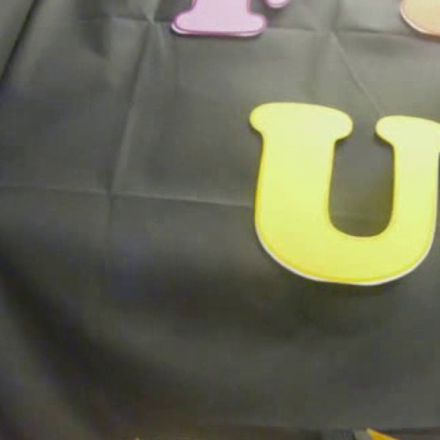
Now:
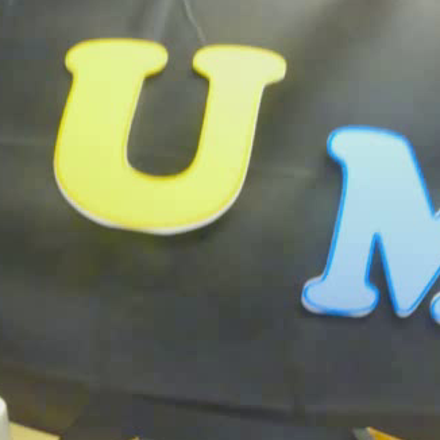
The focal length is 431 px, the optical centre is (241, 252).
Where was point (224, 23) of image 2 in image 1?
[390, 91]
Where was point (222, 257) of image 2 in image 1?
[401, 300]
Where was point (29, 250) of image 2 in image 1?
[227, 306]
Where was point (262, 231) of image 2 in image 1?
[433, 276]
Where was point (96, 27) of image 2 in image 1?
[269, 87]
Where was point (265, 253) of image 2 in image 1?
[435, 294]
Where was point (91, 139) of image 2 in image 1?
[292, 202]
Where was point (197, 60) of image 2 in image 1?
[379, 128]
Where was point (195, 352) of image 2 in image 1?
[387, 388]
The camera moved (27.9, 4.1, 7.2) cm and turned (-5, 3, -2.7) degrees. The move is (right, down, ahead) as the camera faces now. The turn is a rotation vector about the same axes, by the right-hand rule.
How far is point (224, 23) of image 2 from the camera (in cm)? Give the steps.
Match in image 1: (390, 91)
Lens distortion: too large to triangulate
Depth by eye ≈ 62.2 cm
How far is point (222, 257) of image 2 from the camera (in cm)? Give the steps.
Match in image 1: (401, 300)
Lens distortion: too large to triangulate
Depth by eye ≈ 63.6 cm
